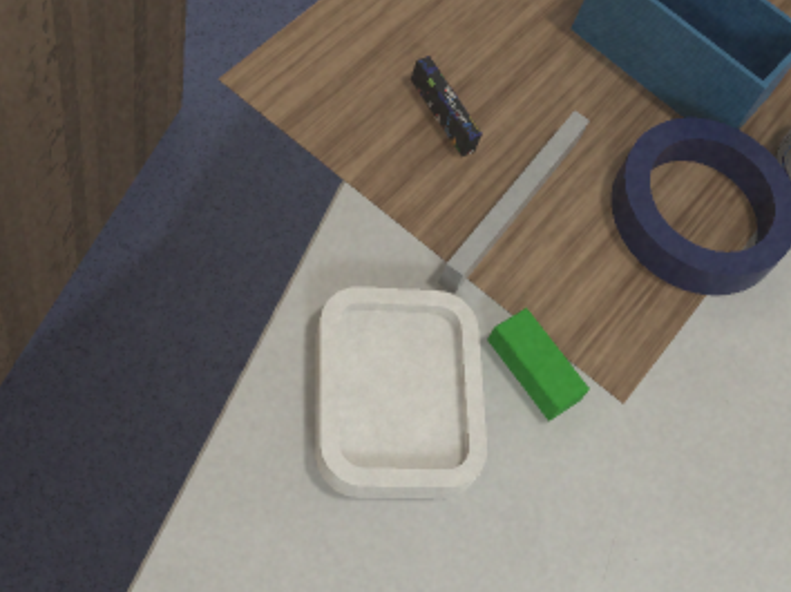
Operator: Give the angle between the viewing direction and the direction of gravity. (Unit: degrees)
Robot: 29°.
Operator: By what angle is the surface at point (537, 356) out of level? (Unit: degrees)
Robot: 1°.
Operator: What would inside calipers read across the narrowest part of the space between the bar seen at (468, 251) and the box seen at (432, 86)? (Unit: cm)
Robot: 3.2 cm.
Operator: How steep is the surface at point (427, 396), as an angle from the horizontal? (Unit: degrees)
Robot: 0°.
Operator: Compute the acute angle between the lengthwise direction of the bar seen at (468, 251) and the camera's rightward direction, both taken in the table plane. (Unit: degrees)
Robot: 54°.
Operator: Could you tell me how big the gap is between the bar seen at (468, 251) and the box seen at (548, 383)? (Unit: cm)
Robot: 3.1 cm.
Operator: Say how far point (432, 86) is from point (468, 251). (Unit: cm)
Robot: 11.0 cm.
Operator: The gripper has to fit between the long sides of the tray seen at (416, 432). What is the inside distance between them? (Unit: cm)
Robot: 6.3 cm.
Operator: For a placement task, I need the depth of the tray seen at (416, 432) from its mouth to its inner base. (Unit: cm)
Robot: 0.8 cm.
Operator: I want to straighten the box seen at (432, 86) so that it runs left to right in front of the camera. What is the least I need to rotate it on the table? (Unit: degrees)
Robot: 60°.
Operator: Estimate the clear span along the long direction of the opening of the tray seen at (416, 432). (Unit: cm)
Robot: 8.7 cm.
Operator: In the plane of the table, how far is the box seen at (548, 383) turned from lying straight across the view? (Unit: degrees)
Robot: 55°.
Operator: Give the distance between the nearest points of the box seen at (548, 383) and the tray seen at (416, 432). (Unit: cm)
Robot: 0.9 cm.
